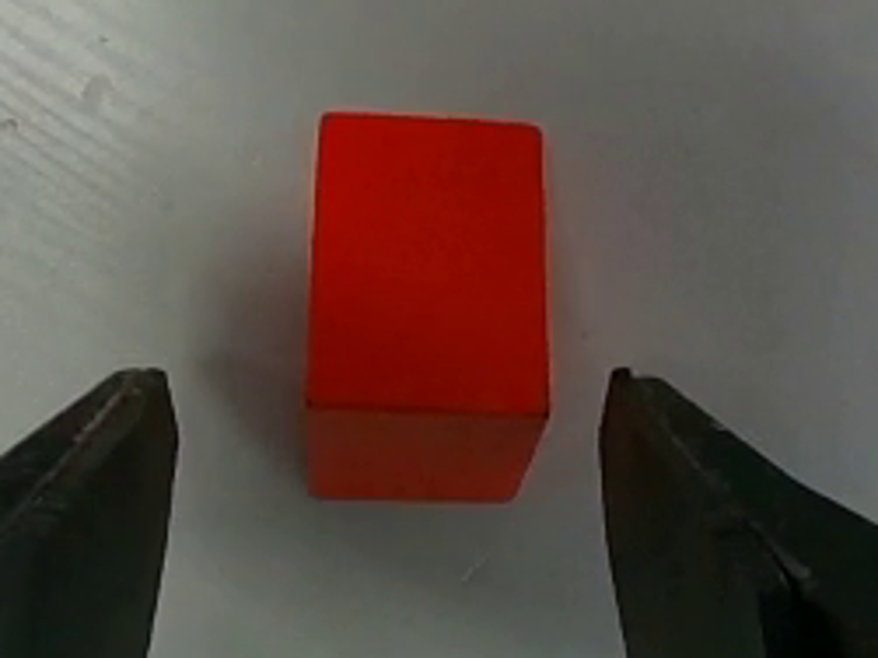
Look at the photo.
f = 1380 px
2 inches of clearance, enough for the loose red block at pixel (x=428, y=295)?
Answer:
Yes
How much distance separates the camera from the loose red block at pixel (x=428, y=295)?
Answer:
About 13.9 centimetres from the camera.
